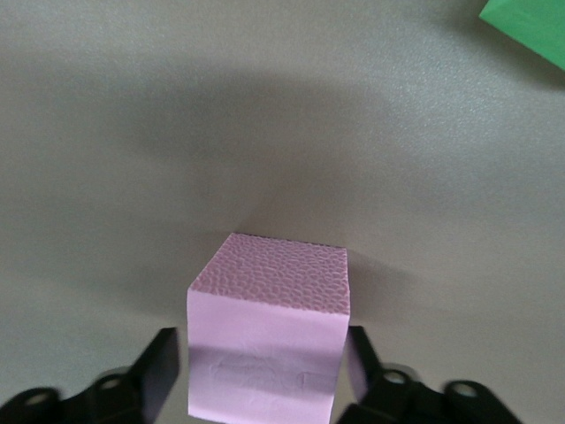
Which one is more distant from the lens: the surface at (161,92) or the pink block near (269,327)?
the surface at (161,92)
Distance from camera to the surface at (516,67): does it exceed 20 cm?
no
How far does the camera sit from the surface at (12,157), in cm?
roughly 18.0 cm
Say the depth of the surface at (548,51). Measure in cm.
roughly 13.4 cm
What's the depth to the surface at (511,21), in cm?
roughly 13.1 cm
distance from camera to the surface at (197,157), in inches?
roughly 6.6 in
